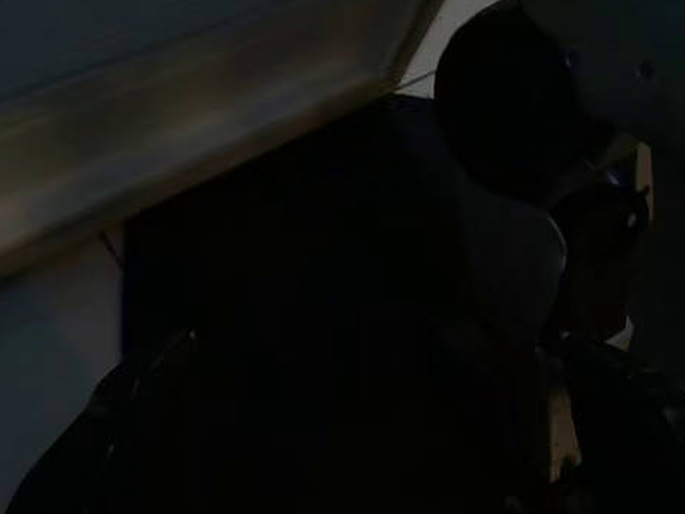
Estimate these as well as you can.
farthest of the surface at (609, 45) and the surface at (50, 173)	the surface at (50, 173)
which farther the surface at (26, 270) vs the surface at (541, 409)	the surface at (26, 270)
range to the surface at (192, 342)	11.1 cm
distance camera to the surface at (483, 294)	43.6 cm
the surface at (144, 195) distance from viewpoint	50.8 cm
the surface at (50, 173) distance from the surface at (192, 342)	38.5 cm
